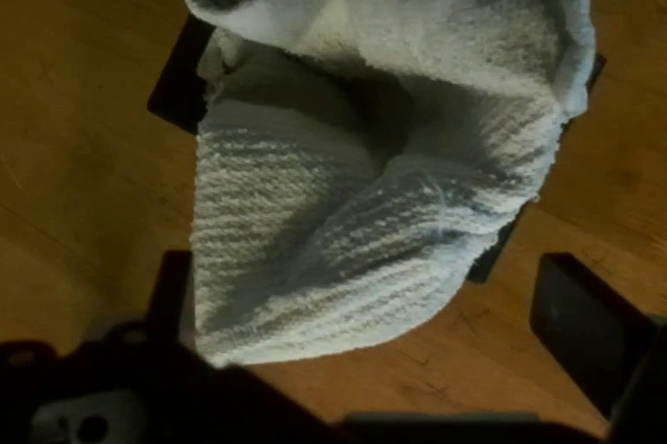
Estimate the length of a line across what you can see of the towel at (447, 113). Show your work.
True size ≈ 11.6 cm
Edges: (201, 119), (584, 111)
Apparent size = sqrt((584 - 201)^2 + (119 - 111)^2) = 383 px
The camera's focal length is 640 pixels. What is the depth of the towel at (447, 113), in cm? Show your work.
Depth = focal length * true size / apparent size = 640 * 11.6 / 383 = 19.4 cm
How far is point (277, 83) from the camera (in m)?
0.25
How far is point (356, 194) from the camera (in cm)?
19.2
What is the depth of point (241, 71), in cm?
25.5
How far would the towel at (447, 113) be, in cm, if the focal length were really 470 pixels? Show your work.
Depth = focal length * true size / apparent size = 470 * 11.6 / 383 = 14.2 cm
